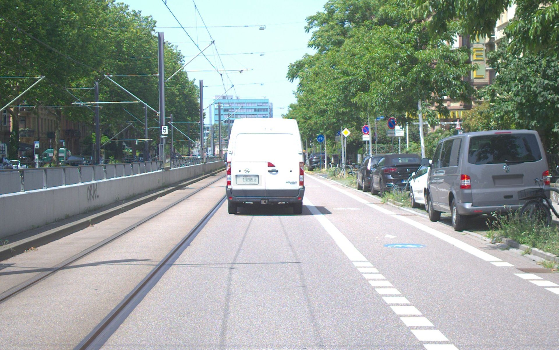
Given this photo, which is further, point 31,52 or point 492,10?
point 31,52

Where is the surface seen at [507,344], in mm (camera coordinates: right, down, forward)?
(1935, 1443, 8417)

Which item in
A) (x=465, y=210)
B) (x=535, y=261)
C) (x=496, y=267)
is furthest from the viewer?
(x=465, y=210)

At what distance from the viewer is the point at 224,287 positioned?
11967mm

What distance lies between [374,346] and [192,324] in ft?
6.36

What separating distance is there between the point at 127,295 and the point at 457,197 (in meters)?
10.9

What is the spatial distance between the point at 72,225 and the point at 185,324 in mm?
12158

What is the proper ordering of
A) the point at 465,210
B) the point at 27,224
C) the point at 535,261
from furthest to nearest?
the point at 465,210 → the point at 27,224 → the point at 535,261

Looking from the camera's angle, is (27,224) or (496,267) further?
(27,224)

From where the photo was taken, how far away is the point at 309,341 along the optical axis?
28.2ft

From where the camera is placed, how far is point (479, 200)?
63.8ft

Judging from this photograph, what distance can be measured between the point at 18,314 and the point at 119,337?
191cm

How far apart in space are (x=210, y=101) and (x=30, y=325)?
6722cm

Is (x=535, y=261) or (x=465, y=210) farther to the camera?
(x=465, y=210)

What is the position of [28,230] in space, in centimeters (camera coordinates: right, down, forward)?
(-457, 108, 1830)

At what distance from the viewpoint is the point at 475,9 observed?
1442 cm

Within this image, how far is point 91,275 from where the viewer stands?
13198 millimetres

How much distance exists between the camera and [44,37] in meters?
67.0

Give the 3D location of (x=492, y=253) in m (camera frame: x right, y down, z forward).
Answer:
(3.47, 1.32, 16.15)

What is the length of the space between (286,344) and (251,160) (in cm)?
1690

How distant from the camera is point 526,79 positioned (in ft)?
96.0

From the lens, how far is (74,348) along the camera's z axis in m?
8.15

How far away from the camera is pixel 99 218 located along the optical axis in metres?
23.5
